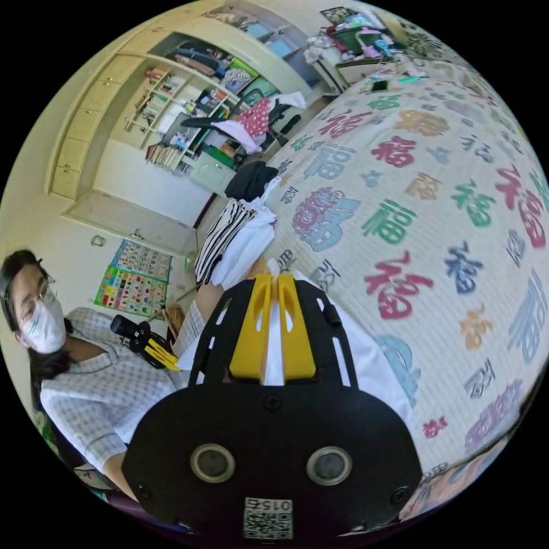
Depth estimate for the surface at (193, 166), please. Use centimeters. 161.3 cm
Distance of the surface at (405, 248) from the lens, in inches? 8.3 in
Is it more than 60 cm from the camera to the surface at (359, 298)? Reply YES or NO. NO
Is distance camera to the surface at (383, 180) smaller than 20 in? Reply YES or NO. YES
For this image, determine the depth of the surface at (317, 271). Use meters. 0.326 m
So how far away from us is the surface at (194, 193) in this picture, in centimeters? 219.0 cm
